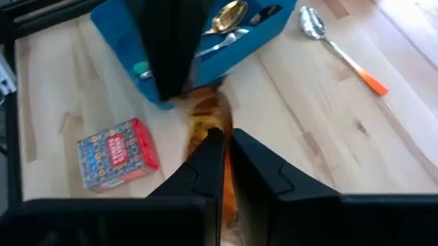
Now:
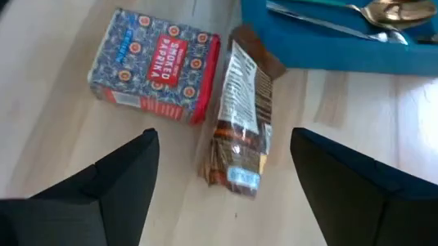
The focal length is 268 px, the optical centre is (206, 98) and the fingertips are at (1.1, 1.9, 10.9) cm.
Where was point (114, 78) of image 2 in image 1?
[97, 178]
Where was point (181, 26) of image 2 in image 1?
[114, 127]
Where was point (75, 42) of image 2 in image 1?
[68, 174]
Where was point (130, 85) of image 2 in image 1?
[107, 175]
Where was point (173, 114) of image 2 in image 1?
[141, 172]
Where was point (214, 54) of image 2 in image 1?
[138, 129]
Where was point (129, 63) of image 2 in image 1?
[100, 165]
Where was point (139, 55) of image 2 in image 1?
[103, 158]
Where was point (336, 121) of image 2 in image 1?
[236, 105]
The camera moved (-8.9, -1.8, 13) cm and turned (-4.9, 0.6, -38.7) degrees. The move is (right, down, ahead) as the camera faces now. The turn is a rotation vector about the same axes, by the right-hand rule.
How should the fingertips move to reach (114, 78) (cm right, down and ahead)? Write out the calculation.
In image 1: (97, 178)
Lens distortion: small
Corrected for the turn = (97, 178) rotated by (4.9, -0.6, 38.7) degrees = (76, 70)
Disparity in x = 76 − 114 = -38 px
Pixels from centre = 76 − 206 = -130 px
Depth = (focal length × move right − pixels from centre × move ahead) ÷ disparity = (268 × (-8.9) − (-130) × 13) ÷ (-38) = (-2385.2 − (-1690)) ÷ (-38) = -695.2 ÷ (-38) = 18.3 cm
Right of the camera = (x − centre x) × depth ÷ focal length = (114 − 206) × 18.3 ÷ 268 = -6.3 cm
Down from the camera = (y − centre y) × depth ÷ focal length = (78 − 98) × 18.3 ÷ 268 = -1.4 cm
Offset = (right, down, depth) − fingertips = (-6.3, -1.4, 18.3) − (1.1, 1.9, 10.9) = (-7.4, -3.3, 7.4) cm
Between the fingers? no
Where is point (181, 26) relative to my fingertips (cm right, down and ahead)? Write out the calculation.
In image 1: (114, 127)
Lens distortion: small
Corrected for the turn = (114, 127) rotated by (4.9, -0.6, 38.7) degrees = (120, 41)
Disparity in x = 120 − 181 = -61 px
Pixels from centre = 120 − 206 = -86 px
Depth = (focal length × move right − pixels from centre × move ahead) ÷ disparity = (268 × (-8.9) − (-86) × 13) ÷ (-61) = (-2385.2 − (-1118)) ÷ (-61) = -1267.2 ÷ (-61) = 20.8 cm
Right of the camera = (x − centre x) × depth ÷ focal length = (181 − 206) × 20.8 ÷ 268 = -1.9 cm
Down from the camera = (y − centre y) × depth ÷ focal length = (26 − 98) × 20.8 ÷ 268 = -5.6 cm
Offset = (right, down, depth) − fingertips = (-1.9, -5.6, 20.8) − (1.1, 1.9, 10.9) = (-3.0, -7.5, 9.9) cm
Between the fingers? no
